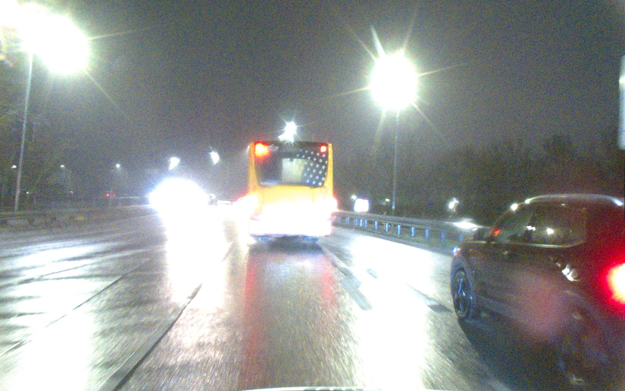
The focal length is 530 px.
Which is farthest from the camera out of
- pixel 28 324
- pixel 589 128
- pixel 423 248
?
pixel 423 248

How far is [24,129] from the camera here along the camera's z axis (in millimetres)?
26149

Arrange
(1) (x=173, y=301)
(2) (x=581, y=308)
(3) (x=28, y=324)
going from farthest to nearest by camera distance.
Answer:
1. (1) (x=173, y=301)
2. (3) (x=28, y=324)
3. (2) (x=581, y=308)

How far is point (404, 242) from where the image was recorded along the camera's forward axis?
18.3m

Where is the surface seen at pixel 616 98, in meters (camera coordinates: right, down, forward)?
(5.41, -1.62, 9.52)

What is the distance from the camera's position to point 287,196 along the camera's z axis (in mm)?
14927

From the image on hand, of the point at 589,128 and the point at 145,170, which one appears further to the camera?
the point at 145,170

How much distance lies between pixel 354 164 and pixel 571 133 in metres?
42.9

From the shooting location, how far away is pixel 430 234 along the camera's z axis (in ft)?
60.5

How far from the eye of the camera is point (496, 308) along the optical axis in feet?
20.1

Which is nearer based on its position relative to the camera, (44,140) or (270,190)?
(270,190)

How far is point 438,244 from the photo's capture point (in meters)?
16.3

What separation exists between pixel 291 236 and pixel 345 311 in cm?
815

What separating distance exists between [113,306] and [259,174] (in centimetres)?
800

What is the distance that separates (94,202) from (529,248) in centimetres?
3634

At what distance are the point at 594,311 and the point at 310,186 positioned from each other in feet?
36.7

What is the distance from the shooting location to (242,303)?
746cm

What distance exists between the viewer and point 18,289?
8238mm

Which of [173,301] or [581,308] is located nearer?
[581,308]

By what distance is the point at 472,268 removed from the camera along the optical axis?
6.60 meters

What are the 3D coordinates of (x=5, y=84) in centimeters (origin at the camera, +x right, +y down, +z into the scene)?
(-1366, -447, 2297)

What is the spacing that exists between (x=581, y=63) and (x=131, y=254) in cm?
1106

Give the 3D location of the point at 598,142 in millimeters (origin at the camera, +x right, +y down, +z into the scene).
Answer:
(5122, -861, 9580)
